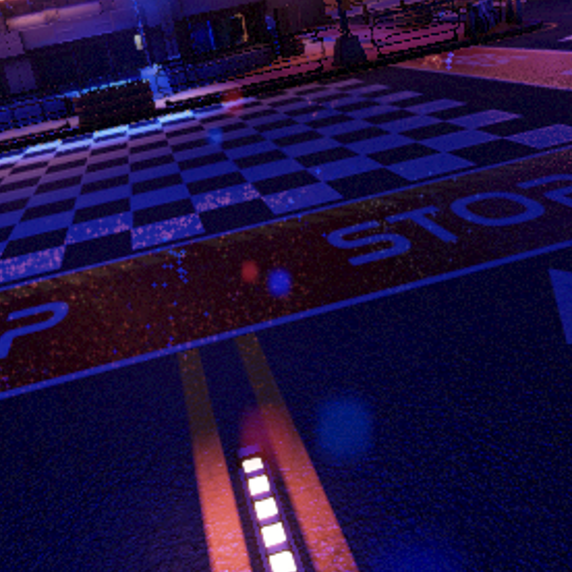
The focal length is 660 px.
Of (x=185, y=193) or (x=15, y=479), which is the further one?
(x=185, y=193)

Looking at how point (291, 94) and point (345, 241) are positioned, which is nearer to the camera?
point (345, 241)

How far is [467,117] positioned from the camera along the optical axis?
37.0 ft

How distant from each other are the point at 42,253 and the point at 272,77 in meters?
13.4

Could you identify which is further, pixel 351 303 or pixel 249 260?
pixel 249 260

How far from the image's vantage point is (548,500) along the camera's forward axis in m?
3.51

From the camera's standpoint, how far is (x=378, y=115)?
12.8 meters

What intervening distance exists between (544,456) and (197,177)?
26.6 ft

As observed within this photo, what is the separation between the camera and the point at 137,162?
12.9 m

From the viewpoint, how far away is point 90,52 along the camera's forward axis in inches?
851

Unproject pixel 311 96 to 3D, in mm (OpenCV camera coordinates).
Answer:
(633, -4895, 16508)

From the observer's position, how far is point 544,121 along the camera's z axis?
33.1 ft

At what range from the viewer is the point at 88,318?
254 inches

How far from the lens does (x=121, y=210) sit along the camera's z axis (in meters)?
9.83

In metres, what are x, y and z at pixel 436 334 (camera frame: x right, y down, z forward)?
(1.09, 0.32, 5.08)

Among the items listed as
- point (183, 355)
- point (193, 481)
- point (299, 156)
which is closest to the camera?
point (193, 481)

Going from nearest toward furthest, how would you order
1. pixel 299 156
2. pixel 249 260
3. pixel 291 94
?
pixel 249 260 → pixel 299 156 → pixel 291 94

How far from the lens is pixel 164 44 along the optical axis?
21.6m

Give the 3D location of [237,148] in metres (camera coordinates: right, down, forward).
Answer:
(-0.95, -2.68, 12.40)

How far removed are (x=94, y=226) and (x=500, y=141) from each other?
19.4 ft

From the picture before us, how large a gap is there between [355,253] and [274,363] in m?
2.02

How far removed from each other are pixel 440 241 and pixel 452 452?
310cm

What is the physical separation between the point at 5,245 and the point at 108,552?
21.8 feet
